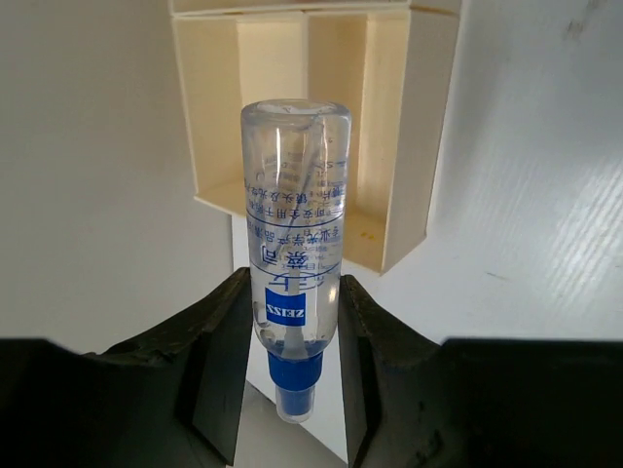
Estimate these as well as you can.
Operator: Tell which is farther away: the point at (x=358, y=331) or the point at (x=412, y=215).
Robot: the point at (x=412, y=215)
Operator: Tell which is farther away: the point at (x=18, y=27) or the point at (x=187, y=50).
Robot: the point at (x=187, y=50)
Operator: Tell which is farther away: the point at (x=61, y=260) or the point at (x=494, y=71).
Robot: the point at (x=61, y=260)
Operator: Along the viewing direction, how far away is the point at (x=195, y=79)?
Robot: approx. 35.1 centimetres
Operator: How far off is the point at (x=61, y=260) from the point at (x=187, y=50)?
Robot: approx. 22.1 centimetres
